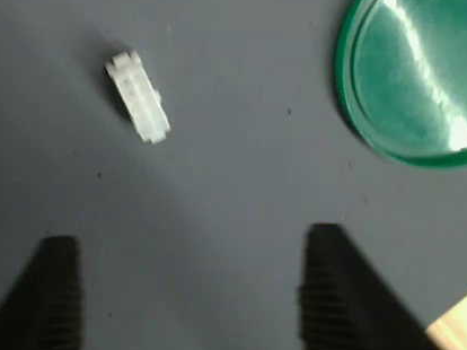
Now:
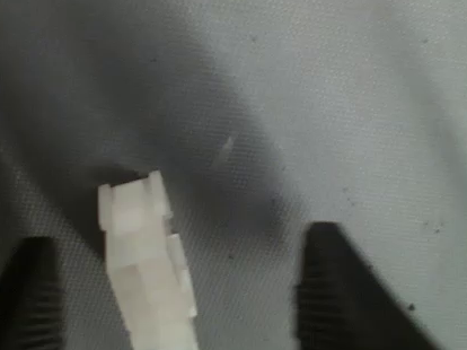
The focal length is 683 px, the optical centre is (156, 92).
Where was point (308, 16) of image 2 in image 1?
out of view
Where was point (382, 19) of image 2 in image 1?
out of view
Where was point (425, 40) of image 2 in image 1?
out of view
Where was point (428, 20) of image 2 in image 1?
out of view
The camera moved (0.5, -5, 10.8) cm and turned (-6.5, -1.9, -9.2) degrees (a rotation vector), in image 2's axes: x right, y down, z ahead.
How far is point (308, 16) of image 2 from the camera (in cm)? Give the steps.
Same point in image 1: out of view, so can't triangulate
Depth by eye ≈ 12.0 cm
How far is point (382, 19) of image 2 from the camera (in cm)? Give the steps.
Same point in image 1: out of view, so can't triangulate
Depth by eye ≈ 12.1 cm
